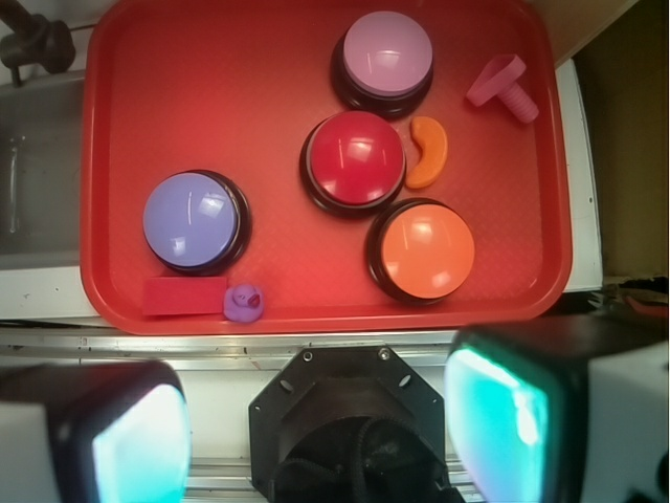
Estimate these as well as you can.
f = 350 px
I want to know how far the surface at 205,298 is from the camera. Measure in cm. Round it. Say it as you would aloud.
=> Twenty-seven centimetres.
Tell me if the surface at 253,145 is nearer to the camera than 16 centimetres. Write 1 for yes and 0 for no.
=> 0
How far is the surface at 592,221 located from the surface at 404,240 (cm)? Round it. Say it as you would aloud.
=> Twenty centimetres.
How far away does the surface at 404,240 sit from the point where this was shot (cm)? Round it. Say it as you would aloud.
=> Twenty-six centimetres.
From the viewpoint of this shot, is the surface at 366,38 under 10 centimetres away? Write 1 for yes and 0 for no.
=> 0
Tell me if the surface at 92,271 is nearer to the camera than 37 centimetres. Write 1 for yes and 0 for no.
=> 1
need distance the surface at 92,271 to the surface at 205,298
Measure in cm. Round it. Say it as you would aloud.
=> Ten centimetres.
